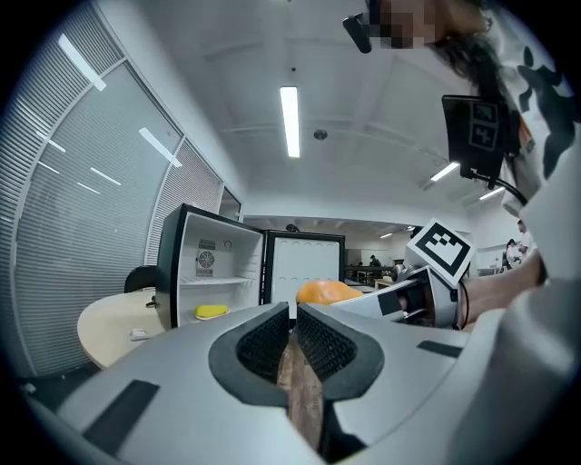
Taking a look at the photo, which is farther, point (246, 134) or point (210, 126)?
point (246, 134)

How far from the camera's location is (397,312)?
0.316 ft

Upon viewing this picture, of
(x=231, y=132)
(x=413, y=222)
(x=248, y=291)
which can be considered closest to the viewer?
(x=248, y=291)

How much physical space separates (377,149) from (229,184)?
3267 mm

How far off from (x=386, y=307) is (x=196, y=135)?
230.7 cm

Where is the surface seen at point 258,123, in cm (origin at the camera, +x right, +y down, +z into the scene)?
(-63.5, -208.6, 217.2)

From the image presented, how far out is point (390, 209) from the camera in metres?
2.965

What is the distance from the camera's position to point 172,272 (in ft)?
1.058

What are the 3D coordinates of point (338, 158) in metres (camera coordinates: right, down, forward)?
(1.101, -1.772, 2.922)

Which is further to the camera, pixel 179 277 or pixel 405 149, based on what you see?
pixel 405 149

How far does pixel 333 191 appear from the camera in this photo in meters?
3.059

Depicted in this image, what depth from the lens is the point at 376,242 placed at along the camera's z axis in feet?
14.192

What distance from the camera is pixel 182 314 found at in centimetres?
41.8

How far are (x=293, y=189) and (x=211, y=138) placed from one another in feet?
6.467

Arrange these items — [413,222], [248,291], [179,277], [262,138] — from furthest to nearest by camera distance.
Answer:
[413,222] → [262,138] → [248,291] → [179,277]

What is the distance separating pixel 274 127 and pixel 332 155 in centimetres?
144.4

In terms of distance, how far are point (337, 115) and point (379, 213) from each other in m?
2.341

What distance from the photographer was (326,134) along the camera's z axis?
5.438ft

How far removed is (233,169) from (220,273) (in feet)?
8.257

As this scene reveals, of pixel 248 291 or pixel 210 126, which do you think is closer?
pixel 248 291

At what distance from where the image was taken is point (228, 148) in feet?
7.236

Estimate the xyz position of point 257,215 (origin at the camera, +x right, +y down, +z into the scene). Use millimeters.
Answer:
(-781, -399, 3059)

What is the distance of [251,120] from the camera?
2093 mm
